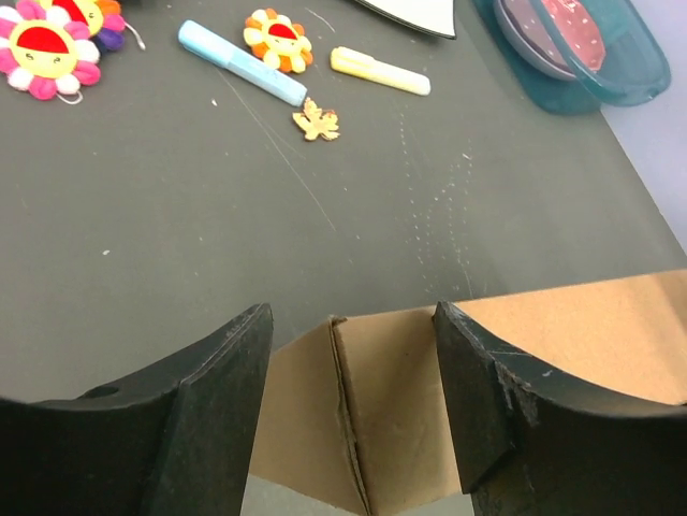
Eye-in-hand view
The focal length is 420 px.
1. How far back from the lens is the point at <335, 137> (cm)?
It's 40.0cm away.
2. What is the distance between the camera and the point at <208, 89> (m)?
0.364m from the camera.
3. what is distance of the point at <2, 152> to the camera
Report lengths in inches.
Depth: 11.0in.
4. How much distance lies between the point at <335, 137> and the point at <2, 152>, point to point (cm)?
Around 25.5cm.
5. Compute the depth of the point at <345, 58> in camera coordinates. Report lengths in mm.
The depth is 427mm.
